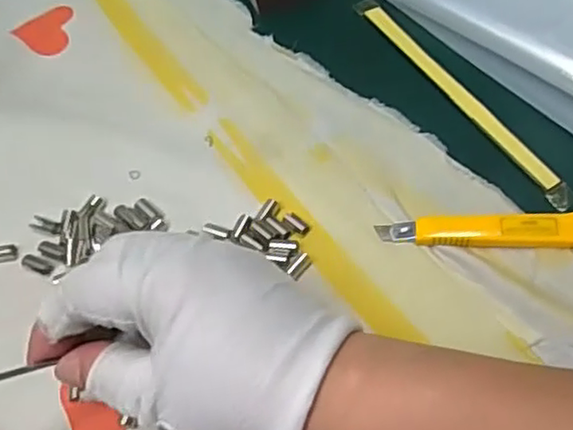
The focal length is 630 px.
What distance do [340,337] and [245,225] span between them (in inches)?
4.86

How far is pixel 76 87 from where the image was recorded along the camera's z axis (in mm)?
424

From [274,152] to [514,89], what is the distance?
0.154m

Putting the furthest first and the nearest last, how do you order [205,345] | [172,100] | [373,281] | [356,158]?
[172,100], [356,158], [373,281], [205,345]

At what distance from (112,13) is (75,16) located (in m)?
0.024

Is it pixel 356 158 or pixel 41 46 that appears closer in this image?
pixel 356 158

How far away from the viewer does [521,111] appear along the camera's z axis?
371mm

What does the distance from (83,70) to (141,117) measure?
59mm

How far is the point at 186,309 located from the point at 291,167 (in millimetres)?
150

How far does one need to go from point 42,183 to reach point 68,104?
0.188ft

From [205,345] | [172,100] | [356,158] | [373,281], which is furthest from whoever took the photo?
[172,100]

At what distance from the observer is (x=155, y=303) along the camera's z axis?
245 millimetres

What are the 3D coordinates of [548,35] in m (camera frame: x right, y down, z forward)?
(0.167, -0.115, 0.376)

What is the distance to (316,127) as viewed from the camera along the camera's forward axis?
1.259 ft

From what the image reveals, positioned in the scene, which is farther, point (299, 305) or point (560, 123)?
point (560, 123)

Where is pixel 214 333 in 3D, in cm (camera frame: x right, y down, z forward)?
(-2.4, 4.3, 23.6)

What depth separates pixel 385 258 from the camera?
331 millimetres

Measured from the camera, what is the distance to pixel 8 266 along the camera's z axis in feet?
1.225

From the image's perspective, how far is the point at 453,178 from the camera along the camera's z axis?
348 mm

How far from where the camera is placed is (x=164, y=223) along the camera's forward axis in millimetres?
365

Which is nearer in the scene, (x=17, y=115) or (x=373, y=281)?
(x=373, y=281)

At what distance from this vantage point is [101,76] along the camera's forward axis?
427 millimetres

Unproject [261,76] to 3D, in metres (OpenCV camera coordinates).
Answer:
(-0.013, -0.088, 0.410)
